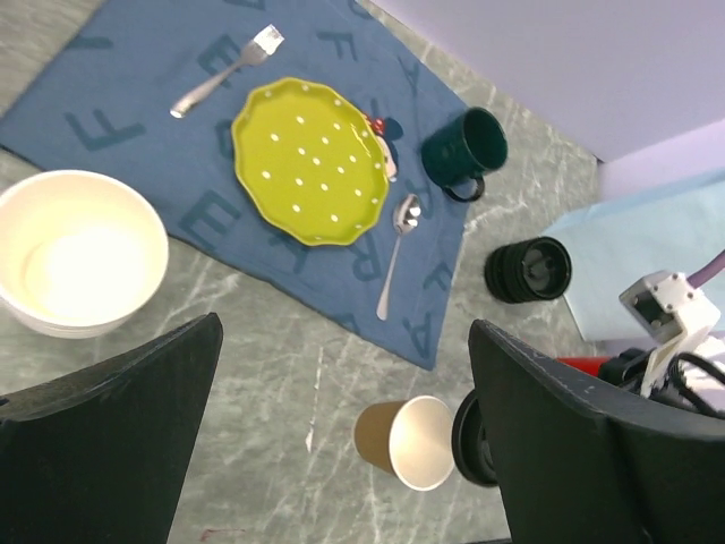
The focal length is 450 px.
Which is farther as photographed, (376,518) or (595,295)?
(595,295)

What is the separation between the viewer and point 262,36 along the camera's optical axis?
508 millimetres

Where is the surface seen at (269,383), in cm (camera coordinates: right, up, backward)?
(-9.3, -11.0, -44.9)

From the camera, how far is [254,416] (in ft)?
1.429

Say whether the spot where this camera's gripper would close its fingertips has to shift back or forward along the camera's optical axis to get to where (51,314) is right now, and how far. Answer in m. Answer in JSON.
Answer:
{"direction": "forward", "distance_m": 0.145}

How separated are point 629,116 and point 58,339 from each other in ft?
3.049

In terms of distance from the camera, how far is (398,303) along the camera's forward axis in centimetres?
55.7

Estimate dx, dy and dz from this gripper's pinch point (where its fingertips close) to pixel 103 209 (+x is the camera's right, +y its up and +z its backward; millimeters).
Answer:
(-157, 59, -128)

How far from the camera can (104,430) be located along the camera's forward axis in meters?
0.084

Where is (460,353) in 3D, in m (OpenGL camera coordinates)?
(0.136, -0.107, -0.607)

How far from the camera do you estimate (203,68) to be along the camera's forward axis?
46.1 cm

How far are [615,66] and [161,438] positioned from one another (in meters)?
0.834

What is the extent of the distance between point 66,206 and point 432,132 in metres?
0.495

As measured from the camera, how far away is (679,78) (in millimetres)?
709

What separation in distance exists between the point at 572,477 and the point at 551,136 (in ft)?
2.893

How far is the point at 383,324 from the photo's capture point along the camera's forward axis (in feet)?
1.768

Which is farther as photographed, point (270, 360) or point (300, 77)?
point (300, 77)

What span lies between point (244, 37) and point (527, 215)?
0.514m

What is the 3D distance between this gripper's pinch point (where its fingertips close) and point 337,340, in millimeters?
358

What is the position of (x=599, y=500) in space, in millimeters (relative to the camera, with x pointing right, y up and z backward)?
(37, -35, -68)

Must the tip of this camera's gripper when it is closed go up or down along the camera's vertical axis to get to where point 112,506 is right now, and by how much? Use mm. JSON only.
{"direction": "down", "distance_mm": 28}

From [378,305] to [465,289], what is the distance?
16.0 cm

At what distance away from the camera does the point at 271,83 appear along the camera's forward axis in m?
0.504

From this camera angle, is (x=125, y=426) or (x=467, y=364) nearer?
(x=125, y=426)

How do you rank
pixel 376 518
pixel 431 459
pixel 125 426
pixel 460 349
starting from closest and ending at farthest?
pixel 125 426, pixel 431 459, pixel 376 518, pixel 460 349

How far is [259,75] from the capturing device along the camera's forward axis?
19.58 inches

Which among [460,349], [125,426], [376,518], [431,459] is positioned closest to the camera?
[125,426]
